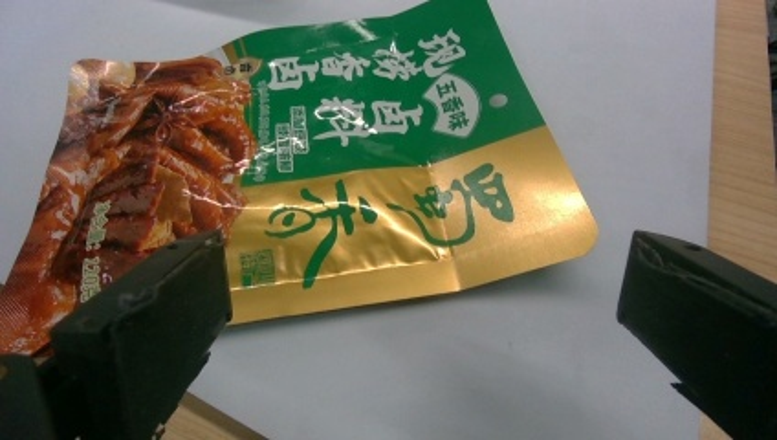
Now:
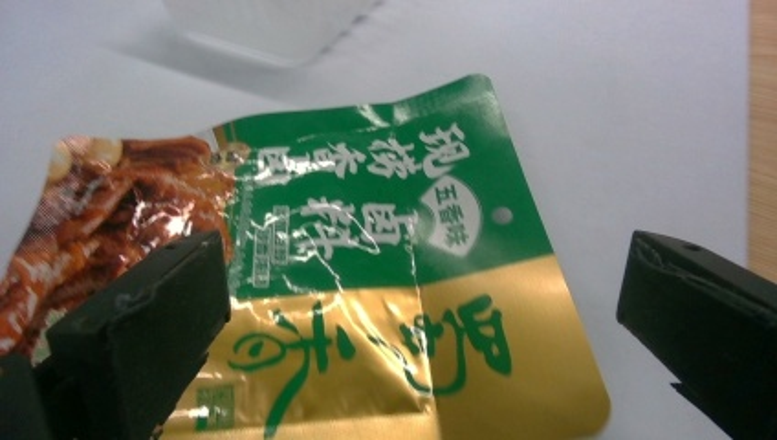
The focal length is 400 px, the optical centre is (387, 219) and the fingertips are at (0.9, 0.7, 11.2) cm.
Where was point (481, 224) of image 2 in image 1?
[479, 110]
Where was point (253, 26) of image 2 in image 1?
out of view
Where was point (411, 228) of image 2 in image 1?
[417, 119]
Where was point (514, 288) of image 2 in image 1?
[512, 155]
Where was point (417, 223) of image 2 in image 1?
[422, 115]
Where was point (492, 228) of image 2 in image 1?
[489, 111]
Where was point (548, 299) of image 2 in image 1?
[543, 160]
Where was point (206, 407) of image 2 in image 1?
[249, 268]
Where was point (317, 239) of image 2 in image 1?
[333, 131]
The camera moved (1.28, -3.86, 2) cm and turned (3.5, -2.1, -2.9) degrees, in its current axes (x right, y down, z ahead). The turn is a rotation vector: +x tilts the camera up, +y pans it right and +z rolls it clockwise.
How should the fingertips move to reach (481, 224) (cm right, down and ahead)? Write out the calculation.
Same point in image 1: (479, 110)
Lens distortion: small
Corrected for the turn = (479, 110) rotated by (-3.5, 2.1, 2.9) degrees = (498, 140)
Disparity in y = 140 − 224 = -84 px
Pixels from centre = 140 − 219 = -79 px
Depth = (focal length × move down − pixels from centre × move ahead) ÷ disparity = (400 × (-3.86) − (-79) × 2) ÷ (-84) = (-1544 − (-158)) ÷ (-84) = -1386 ÷ (-84) = 16.5 cm
Right of the camera = (x − centre x) × depth ÷ focal length = (481 − 387) × 16.5 ÷ 400 = 3.9 cm
Down from the camera = (y − centre y) × depth ÷ focal length = (224 − 219) × 16.5 ÷ 400 = 0.2 cm
Offset = (right, down, depth) − fingertips = (3.9, 0.2, 16.5) − (0.9, 0.7, 11.2) = (3.0, -0.5, 5.3) cm
Between the fingers? no
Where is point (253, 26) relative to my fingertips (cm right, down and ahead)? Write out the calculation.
Same point in image 1: out of view, so can't triangulate
Estimated depth ≈ 24.9 cm
Right of the camera = (x − centre x) × depth ÷ focal length = (253 − 387) × 24.9 ÷ 400 = -8.3 cm
Down from the camera = (y − centre y) × depth ÷ focal length = (26 − 219) × 24.9 ÷ 400 = -12.0 cm
Offset = (right, down, depth) − fingertips = (-8.3, -12.0, 24.9) − (0.9, 0.7, 11.2) = (-9.2, -12.7, 13.7) cm
Between the fingers? no
